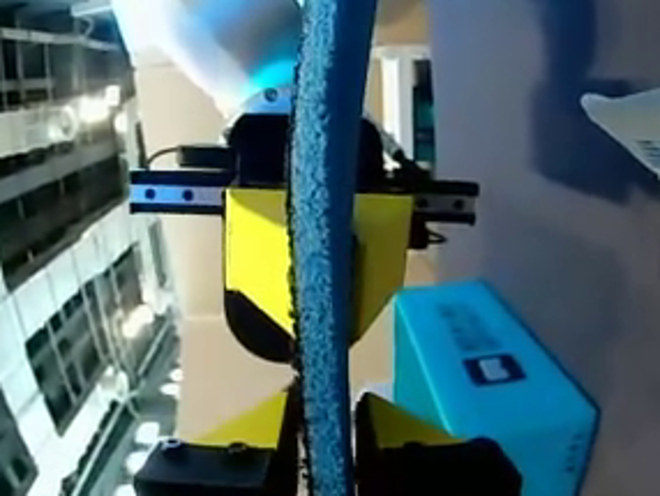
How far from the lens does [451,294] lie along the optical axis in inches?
26.85

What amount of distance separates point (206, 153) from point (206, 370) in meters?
2.728

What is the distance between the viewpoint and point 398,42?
2063 mm

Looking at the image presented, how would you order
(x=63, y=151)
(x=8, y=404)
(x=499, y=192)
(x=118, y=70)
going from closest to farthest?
(x=499, y=192) → (x=8, y=404) → (x=63, y=151) → (x=118, y=70)

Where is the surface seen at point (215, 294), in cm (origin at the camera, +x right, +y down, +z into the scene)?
(-66.8, 27.6, 280.7)

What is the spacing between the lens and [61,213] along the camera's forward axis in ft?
18.428

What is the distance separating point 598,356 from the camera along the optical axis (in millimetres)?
381

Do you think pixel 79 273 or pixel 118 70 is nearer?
pixel 79 273

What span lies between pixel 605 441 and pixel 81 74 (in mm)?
6942

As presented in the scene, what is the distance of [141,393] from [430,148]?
6304 millimetres

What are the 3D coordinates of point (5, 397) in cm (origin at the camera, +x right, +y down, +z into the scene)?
(-337.5, 164.5, 413.2)

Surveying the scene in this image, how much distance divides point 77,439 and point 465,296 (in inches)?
250.88

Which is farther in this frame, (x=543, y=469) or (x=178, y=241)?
(x=178, y=241)

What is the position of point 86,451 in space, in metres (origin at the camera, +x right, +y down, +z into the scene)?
(-3.237, 2.786, 5.577)

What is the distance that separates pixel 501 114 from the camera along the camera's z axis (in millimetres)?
581

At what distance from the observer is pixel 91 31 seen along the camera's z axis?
221.31 inches

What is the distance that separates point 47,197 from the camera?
5.323 m

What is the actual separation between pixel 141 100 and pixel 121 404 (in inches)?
220.91

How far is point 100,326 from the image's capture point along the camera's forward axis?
6.308 metres

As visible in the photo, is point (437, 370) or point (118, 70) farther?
point (118, 70)

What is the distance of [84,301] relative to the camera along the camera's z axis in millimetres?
5987

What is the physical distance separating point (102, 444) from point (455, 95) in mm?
6717

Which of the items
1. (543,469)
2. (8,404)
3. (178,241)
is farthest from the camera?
(8,404)
